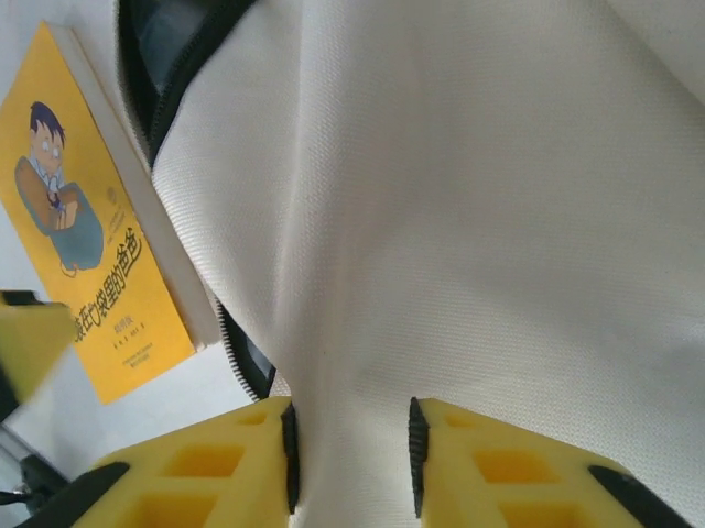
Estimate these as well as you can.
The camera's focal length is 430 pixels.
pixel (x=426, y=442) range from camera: 7.6 centimetres
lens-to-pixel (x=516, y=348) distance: 13.2 centimetres
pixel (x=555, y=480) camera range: 6.1 centimetres
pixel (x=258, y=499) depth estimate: 5.8 centimetres
